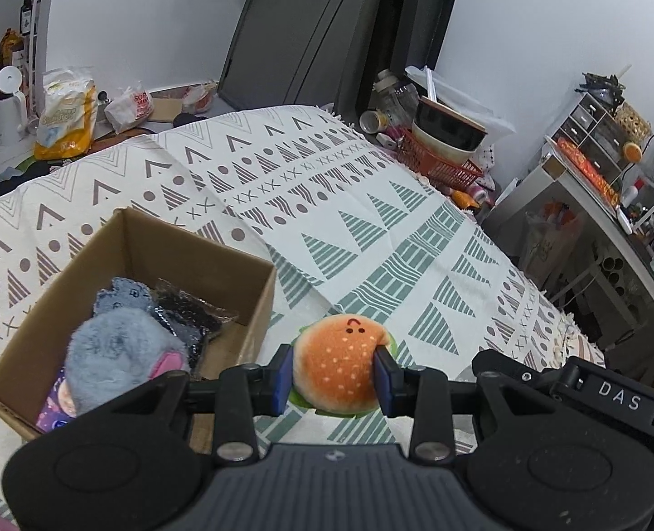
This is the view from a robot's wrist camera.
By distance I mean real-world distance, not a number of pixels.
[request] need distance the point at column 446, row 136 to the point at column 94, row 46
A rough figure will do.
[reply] 123 centimeters
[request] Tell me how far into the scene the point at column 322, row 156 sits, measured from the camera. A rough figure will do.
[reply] 57 centimeters
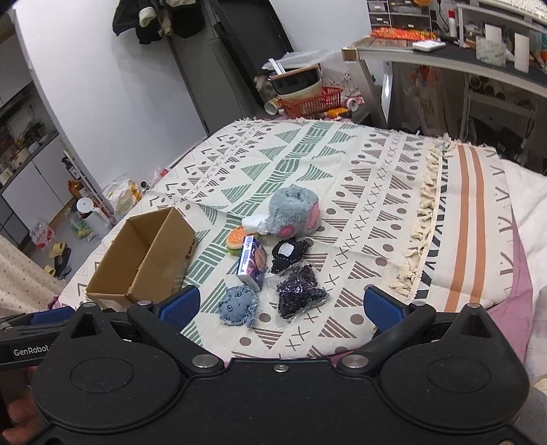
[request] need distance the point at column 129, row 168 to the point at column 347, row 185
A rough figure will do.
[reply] 147 centimeters
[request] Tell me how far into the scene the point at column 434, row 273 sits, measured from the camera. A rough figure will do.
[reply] 30 centimeters
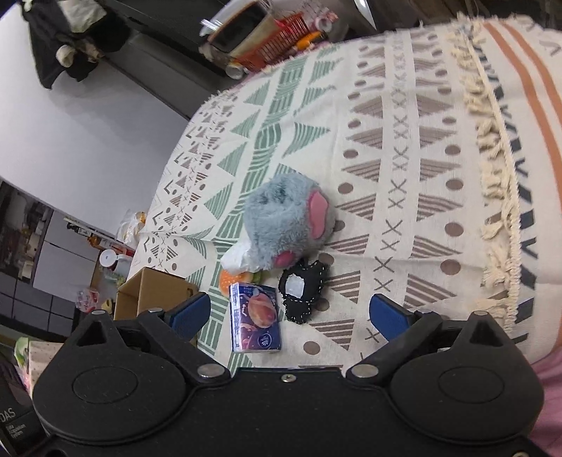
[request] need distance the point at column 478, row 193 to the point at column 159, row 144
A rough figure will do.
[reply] 170 centimeters
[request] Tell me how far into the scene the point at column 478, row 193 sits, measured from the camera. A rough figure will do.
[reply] 19 centimeters
